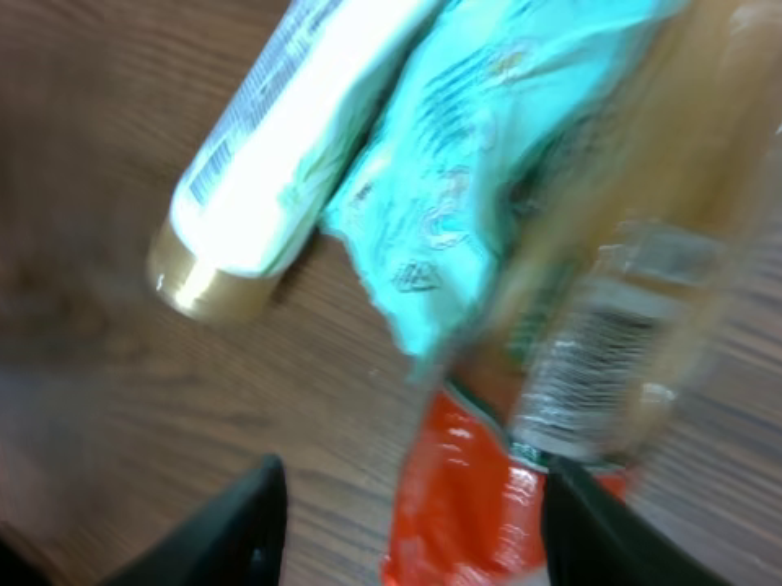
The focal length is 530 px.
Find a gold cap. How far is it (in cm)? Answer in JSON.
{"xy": [215, 295], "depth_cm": 18.6}
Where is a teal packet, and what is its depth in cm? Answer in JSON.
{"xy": [517, 65], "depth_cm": 13.0}
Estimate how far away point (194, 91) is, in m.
0.229
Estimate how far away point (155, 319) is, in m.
0.262
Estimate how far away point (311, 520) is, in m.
0.241
